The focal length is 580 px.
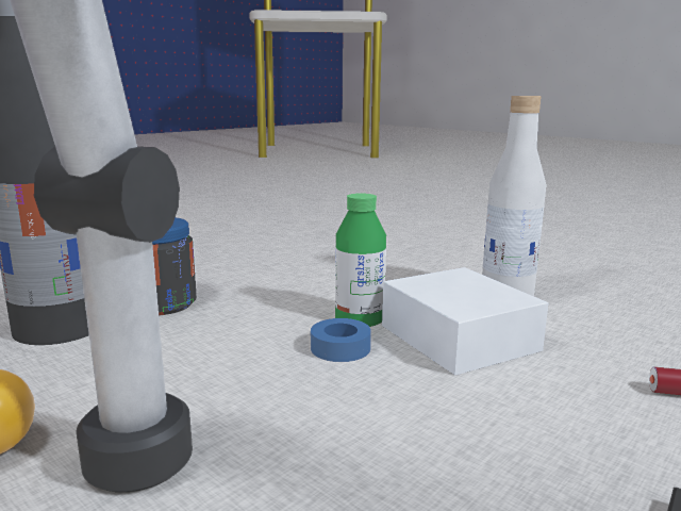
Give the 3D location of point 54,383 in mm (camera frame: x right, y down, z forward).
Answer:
(-239, 107, 482)

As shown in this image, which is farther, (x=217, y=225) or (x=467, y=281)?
(x=217, y=225)

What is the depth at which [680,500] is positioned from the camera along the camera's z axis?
33.2 cm

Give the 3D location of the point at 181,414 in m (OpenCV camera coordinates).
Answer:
(-0.103, 0.103, 0.375)

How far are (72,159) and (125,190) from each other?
33 millimetres

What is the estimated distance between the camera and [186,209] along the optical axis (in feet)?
3.764

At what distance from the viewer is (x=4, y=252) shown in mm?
531

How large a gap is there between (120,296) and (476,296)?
334 millimetres

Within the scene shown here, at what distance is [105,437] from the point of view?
0.351 m

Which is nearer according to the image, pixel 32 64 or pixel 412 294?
pixel 32 64

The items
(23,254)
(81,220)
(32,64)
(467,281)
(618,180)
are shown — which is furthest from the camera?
(618,180)

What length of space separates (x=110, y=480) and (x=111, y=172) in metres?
0.186

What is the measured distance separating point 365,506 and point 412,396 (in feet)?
0.439

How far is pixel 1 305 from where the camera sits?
25.59 inches

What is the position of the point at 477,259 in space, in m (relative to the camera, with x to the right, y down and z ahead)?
(0.198, 0.005, 0.835)

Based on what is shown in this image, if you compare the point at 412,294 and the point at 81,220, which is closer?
the point at 81,220

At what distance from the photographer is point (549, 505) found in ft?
1.140

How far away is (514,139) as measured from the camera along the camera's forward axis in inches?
24.09

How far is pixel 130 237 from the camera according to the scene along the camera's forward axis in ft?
1.045

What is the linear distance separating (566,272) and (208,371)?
511mm

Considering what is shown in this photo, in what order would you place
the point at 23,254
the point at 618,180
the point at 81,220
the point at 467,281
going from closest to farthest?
the point at 81,220 < the point at 23,254 < the point at 467,281 < the point at 618,180

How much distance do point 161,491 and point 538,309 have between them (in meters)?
0.353

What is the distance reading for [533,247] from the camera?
0.631 metres
